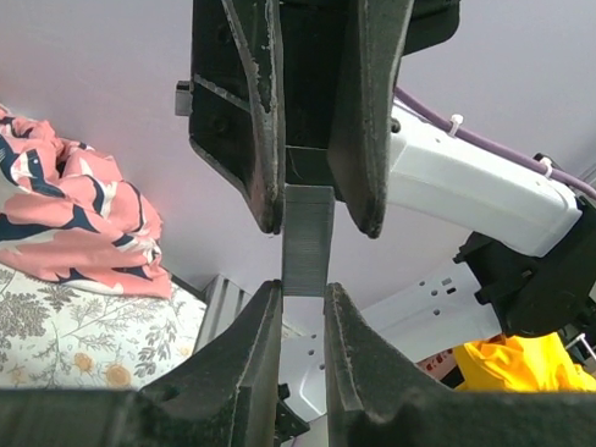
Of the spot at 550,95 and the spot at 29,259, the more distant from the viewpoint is the spot at 550,95.
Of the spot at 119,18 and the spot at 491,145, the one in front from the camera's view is the spot at 491,145.
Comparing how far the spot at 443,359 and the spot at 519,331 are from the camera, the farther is the spot at 443,359.
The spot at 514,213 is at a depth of 0.374 metres.
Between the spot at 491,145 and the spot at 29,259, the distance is 0.476 metres.
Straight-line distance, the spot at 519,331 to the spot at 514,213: 0.114 metres.
